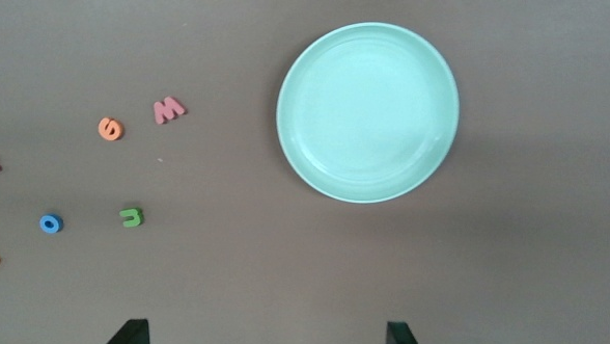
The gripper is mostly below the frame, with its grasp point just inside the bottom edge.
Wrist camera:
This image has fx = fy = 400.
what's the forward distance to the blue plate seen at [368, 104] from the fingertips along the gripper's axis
30.9 centimetres.

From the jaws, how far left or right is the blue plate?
Right 9.4 centimetres.

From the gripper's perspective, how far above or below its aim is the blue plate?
Up 11.6 centimetres.

